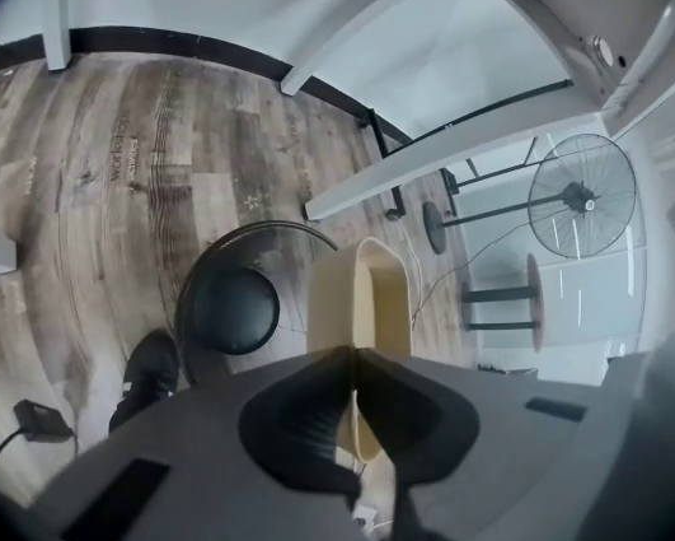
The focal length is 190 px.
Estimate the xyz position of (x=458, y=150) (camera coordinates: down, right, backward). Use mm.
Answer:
(-196, 197, -245)

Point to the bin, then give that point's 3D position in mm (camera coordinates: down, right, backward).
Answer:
(233, 308), at (85, -228, -394)

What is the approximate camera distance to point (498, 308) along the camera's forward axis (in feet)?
6.82

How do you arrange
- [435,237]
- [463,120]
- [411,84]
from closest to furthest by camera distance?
[463,120], [411,84], [435,237]

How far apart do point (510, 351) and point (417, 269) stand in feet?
8.20

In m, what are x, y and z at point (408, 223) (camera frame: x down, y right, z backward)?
(-0.273, 0.413, -1.044)

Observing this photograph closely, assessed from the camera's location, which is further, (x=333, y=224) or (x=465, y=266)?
(x=465, y=266)

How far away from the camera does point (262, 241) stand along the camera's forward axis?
1.534 feet

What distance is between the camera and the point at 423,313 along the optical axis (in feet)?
3.42

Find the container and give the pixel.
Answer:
(376, 298)

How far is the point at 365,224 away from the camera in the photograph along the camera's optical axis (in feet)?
2.48

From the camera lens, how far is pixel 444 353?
1249mm

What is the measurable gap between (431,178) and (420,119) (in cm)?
78.7

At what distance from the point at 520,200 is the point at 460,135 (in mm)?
2513

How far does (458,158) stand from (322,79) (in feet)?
2.21

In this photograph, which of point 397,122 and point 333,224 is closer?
point 333,224

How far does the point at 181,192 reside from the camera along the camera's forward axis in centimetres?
33.8

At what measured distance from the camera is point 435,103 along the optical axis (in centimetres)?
74.9

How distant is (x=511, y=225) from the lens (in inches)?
70.52
